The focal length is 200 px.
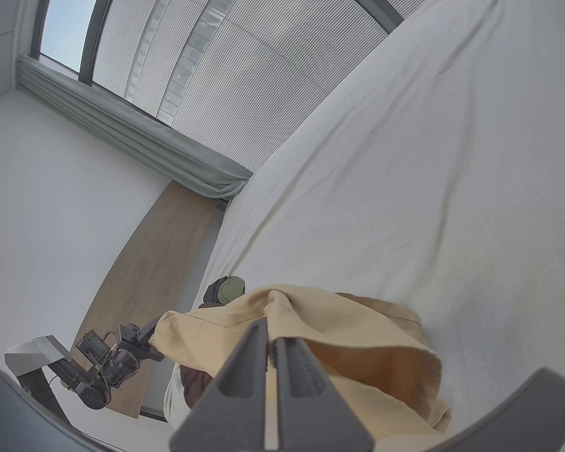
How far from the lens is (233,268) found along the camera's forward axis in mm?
733

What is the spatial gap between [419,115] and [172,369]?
1.276m

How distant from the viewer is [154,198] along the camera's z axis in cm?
119.2

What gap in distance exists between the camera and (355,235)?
33.7 centimetres

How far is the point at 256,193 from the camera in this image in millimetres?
1020

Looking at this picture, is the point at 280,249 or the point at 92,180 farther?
the point at 92,180

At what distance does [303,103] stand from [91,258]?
59.39 inches

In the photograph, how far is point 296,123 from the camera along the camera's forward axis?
3.851 ft

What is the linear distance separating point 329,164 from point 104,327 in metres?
1.173

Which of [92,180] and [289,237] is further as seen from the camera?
[92,180]

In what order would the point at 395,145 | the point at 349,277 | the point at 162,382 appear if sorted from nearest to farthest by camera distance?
1. the point at 349,277
2. the point at 395,145
3. the point at 162,382

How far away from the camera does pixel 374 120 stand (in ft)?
1.457

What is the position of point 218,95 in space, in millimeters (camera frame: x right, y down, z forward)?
(-393, -817, 1052)

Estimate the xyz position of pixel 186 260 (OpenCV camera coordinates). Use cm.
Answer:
(-57.1, 21.0, 110.1)

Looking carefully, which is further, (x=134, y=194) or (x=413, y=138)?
(x=134, y=194)

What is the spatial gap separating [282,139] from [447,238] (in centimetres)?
122.5

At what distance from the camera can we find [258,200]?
0.923 metres

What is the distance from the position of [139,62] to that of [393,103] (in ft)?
4.913

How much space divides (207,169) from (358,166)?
3.721 feet

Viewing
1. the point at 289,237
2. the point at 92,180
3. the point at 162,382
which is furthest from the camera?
the point at 92,180

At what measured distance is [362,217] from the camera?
34.3cm

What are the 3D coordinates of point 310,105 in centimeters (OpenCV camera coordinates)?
(17.7, -73.5, 108.4)

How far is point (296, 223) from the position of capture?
1.741ft
